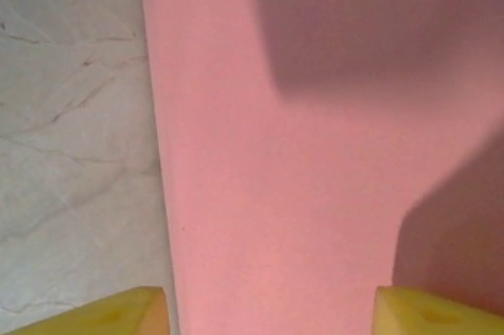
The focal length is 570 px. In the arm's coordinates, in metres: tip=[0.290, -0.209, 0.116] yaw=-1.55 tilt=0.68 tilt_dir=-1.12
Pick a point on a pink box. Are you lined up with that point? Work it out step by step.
Pink box: pixel (442, 35)
Going straight down, the gripper lands at: (76, 172)
Gap right in the picture ≈ 0.015 m
Gap up in the picture ≈ 0.047 m
Picture right, in the arm's axes = (cos(yaw), sin(yaw)) = (cos(-1.55), sin(-1.55)) = (0.021, -1.000)
Picture up, in the arm's axes = (-sin(yaw), cos(yaw)) = (1.000, 0.021)
Move = gap right × picture right + gap up × picture up = 0.015 × (0.021, -1.000) + 0.047 × (1.000, 0.021) = (0.047, -0.014) m
Goal = tip + move = (0.290, -0.209) + (0.047, -0.014) = (0.337, -0.223) m
Length of the move = √(0.047² + (-0.014)²) = 0.049 m
Lined up (within 0.02 m)? 0.049 ≥ 0.02, so no
